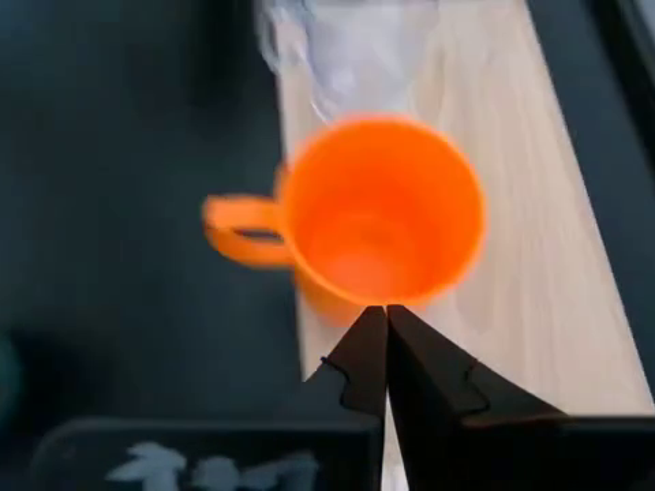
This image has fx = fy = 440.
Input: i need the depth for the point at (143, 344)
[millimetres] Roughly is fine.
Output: About 284 mm
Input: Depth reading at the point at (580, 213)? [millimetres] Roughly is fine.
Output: About 289 mm
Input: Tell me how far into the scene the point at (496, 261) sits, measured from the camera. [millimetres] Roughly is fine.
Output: About 275 mm
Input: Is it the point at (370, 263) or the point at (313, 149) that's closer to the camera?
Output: The point at (313, 149)
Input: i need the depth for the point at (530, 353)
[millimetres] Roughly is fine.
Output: About 256 mm
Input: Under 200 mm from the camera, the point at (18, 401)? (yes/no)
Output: No
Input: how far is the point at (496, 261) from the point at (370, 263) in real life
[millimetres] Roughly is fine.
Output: About 82 mm
